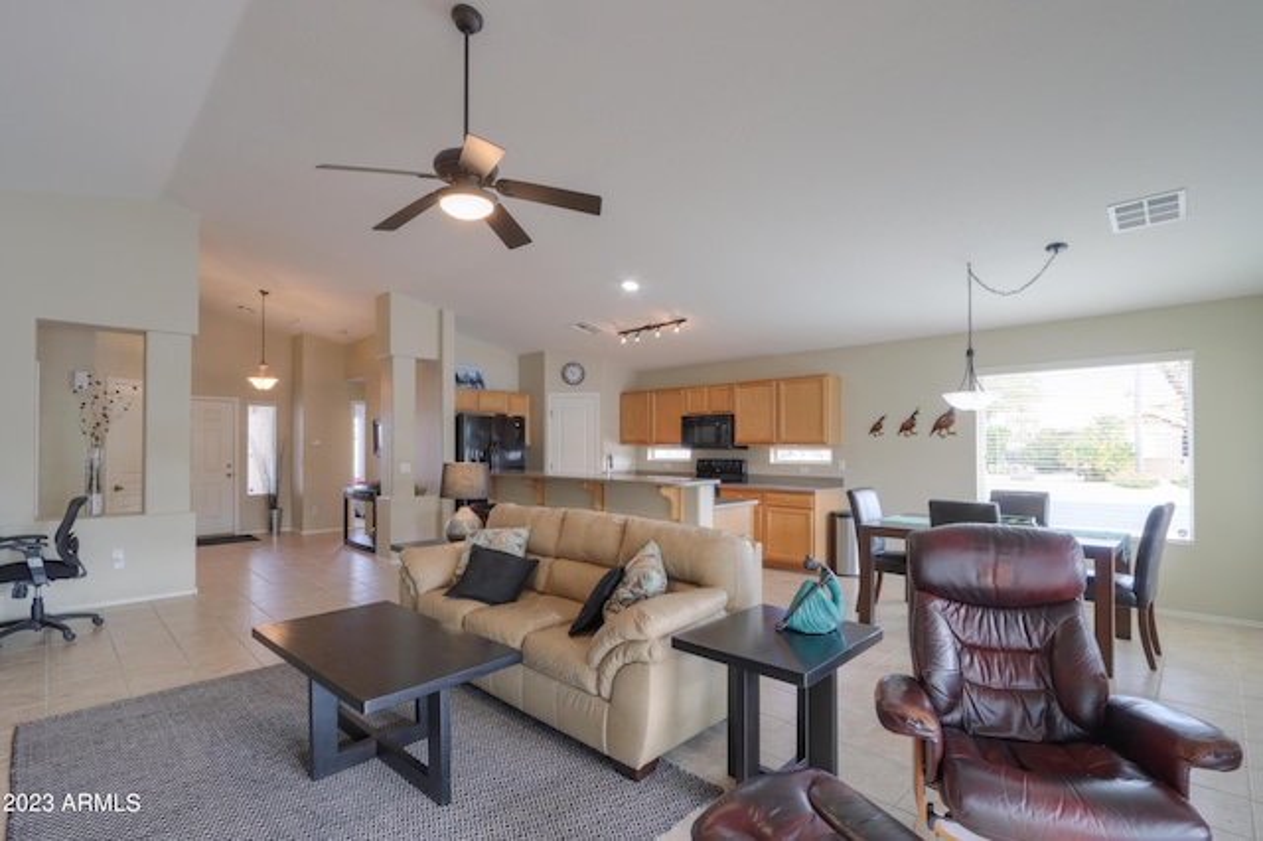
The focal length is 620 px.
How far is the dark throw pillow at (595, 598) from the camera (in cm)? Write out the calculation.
Endpoints: (621, 565), (580, 636)
Actual size ≈ 39.3 cm
Size in pixels = √((621 − 580)² + (636 − 565)²) = 82 px
Depth = focal length × actual size / size in pixels = 620 × 39.3 / 82 = 297.1 cm
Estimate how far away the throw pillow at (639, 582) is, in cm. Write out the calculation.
Endpoints: (604, 606), (668, 580)
Actual size ≈ 32.7 cm
Size in pixels = √((668 − 604)² + (606 − 580)²) = 69 px
Depth = focal length × actual size / size in pixels = 620 × 32.7 / 69 = 293.8 cm
